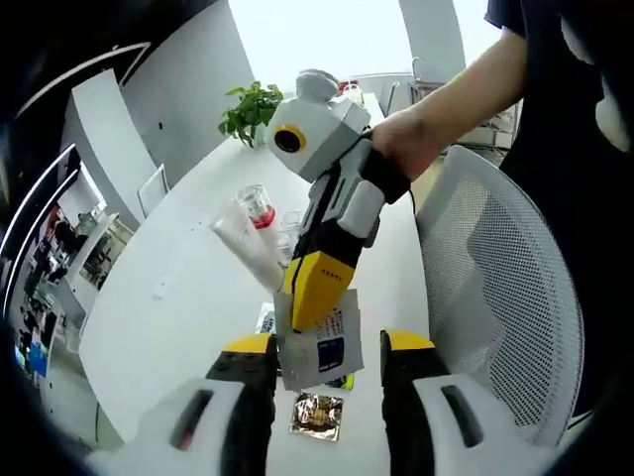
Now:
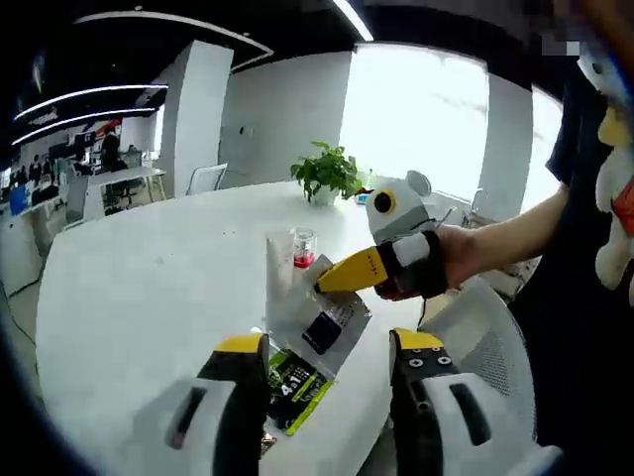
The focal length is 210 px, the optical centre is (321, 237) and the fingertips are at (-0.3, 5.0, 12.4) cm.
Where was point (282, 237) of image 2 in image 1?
[230, 213]
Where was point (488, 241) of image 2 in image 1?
[440, 113]
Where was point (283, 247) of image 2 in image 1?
[235, 221]
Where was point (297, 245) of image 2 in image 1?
[249, 207]
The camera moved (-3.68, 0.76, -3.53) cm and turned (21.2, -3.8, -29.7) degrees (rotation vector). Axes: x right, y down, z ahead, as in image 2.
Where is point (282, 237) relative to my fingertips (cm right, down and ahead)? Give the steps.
In image 1: (230, 213)
Lens distortion: too large to triangulate
Estimated depth ≈ 26.4 cm
Right of the camera = (x − centre x) × depth / focal length = (282 − 321) × 26.4 / 210 = -4.9 cm
Down from the camera = (y − centre y) × depth / focal length = (237 − 237) × 26.4 / 210 = 0.0 cm
Offset = (right, down, depth) − fingertips = (-4.9, 0.0, 26.4) − (-0.3, 5.0, 12.4) = (-4.6, -5.0, 14.0) cm
Would the fingertips close on that exact spot? no
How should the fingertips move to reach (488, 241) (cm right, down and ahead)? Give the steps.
In image 1: (440, 113)
Lens distortion: too large to triangulate
Estimated depth ≈ 19.3 cm
Right of the camera ≈ 20.2 cm
Down from the camera ≈ 0.5 cm
Offset = (right, down, depth) − fingertips = (20.2, 0.5, 19.3) − (-0.3, 5.0, 12.4) = (20.5, -4.5, 6.9) cm
Would the fingertips close on that exact spot? no
